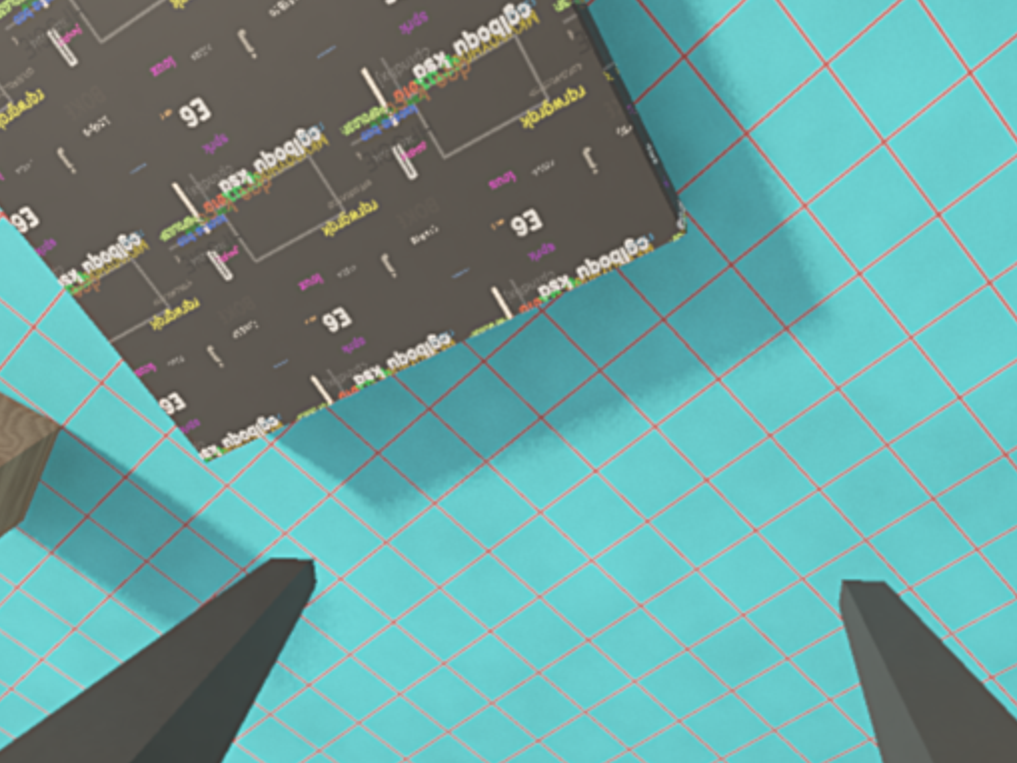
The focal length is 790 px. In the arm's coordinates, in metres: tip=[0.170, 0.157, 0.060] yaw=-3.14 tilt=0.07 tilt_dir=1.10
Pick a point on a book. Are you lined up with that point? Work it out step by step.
Book: pixel (300, 134)
Going straight down, the gripper lands at: (622, 326)
Gap right in the picture ≈ -0.080 m
Gap up in the picture ≈ 0.056 m
Picture right, in the arm's axes = (cos(yaw), sin(yaw)) = (cos(-3.14), sin(-3.14)) = (-1.000, -0.002)
Picture up, in the arm's axes = (-sin(yaw), cos(yaw)) = (0.002, -1.000)
Move = gap right × picture right + gap up × picture up = -0.080 × (-1.000, -0.002) + 0.056 × (0.002, -1.000) = (0.080, -0.056) m
New position = tip + move = (0.170, 0.157) + (0.080, -0.056) = (0.250, 0.101) m
Length of the move = √(0.080² + (-0.056)²) = 0.098 m
Lined up (within 0.02 m)? 0.098 ≥ 0.02, so no
